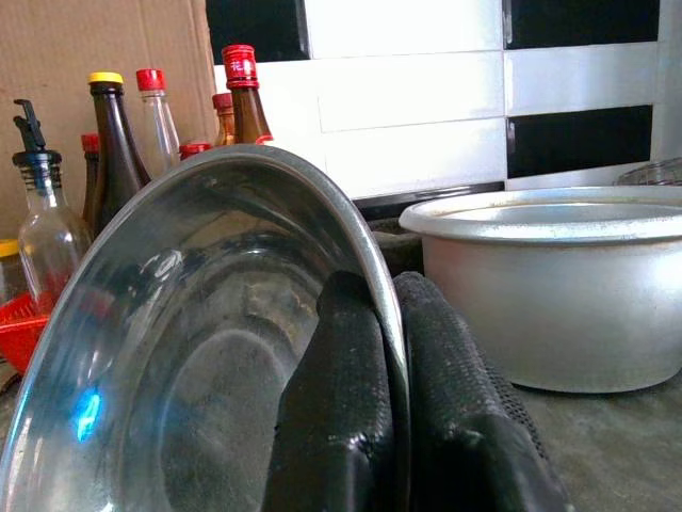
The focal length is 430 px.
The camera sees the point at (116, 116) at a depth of 38 cm.
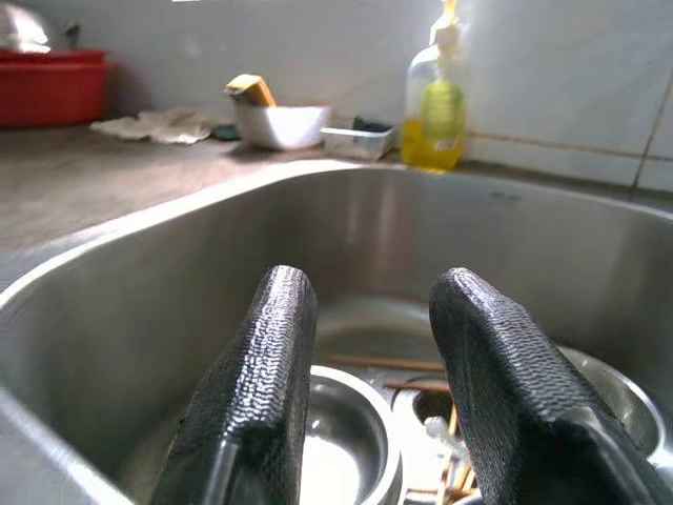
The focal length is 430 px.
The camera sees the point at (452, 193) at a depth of 50 cm.
